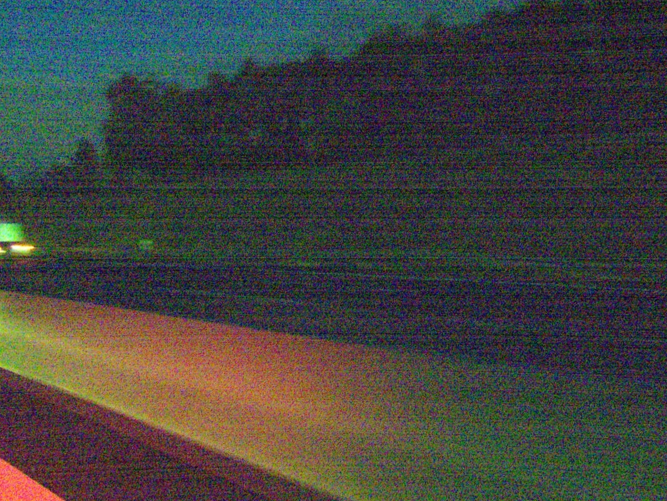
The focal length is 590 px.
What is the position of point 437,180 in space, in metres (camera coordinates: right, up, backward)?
(6.28, 4.17, -35.43)

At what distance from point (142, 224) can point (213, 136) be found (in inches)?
1087

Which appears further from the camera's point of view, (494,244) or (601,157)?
(601,157)

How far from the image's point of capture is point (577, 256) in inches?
901

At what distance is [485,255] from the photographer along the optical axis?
74.1 ft

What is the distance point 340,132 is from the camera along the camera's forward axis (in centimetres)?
6393

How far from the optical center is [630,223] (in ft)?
76.6

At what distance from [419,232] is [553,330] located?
69.2ft

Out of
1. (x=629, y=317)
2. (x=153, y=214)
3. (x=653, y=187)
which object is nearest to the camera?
(x=629, y=317)

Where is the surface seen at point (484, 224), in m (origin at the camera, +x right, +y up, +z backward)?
(7.24, 1.20, -28.03)

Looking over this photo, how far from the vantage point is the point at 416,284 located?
18.1 m

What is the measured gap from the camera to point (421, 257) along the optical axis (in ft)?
80.5

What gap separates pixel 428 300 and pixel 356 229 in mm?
20189

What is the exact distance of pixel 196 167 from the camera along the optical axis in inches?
3039

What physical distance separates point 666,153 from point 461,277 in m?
14.0

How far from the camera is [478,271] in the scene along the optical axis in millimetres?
22743

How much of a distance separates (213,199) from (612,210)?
33.9 meters

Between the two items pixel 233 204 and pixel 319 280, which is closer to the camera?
pixel 319 280

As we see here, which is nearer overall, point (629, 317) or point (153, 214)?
point (629, 317)

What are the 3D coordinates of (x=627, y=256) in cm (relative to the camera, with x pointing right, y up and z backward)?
(1095, -23, -2170)

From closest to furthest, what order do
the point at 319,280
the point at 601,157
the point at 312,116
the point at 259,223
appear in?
the point at 319,280 < the point at 601,157 < the point at 259,223 < the point at 312,116

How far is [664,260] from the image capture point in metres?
18.6

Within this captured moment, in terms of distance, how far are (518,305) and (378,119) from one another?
60.6m
